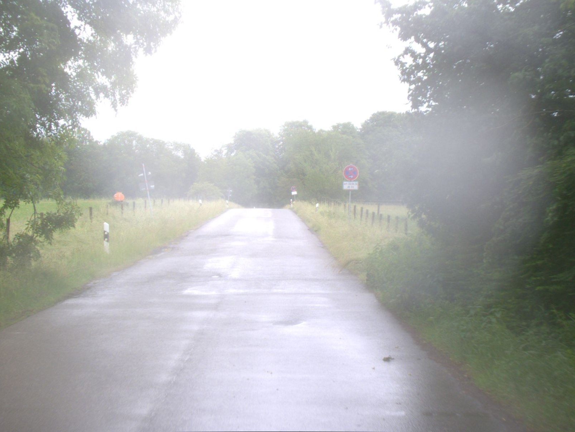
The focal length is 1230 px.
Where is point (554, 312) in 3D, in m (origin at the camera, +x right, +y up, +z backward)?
(2.57, -0.92, -11.88)

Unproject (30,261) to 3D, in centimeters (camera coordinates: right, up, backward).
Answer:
(-444, -78, -2120)

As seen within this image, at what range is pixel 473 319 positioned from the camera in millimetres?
12736

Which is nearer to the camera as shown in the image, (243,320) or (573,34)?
(573,34)

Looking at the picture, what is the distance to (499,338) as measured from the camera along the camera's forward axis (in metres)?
11.0

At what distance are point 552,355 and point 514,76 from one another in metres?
3.61

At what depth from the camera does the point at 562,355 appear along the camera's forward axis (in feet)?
35.1

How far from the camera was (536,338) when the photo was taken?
37.6ft

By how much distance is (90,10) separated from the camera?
1783 cm

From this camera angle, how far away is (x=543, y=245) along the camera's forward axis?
12.8 metres

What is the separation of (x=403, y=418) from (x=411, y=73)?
18.3 feet

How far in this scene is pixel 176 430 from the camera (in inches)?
319

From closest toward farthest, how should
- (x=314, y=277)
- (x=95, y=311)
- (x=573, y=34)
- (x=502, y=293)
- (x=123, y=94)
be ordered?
(x=573, y=34), (x=502, y=293), (x=95, y=311), (x=123, y=94), (x=314, y=277)

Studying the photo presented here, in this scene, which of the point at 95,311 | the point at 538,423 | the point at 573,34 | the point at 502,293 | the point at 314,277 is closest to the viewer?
the point at 538,423

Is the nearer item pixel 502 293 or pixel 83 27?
pixel 502 293

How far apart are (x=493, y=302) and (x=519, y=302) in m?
0.43

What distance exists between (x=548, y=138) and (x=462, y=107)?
1.07 m

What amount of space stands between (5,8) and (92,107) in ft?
9.12

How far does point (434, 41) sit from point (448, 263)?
12.0 feet

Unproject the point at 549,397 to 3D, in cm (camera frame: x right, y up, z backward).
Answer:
(187, -129, -884)

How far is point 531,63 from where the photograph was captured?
1361 cm

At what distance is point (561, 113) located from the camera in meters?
15.0

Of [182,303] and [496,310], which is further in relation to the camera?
[182,303]
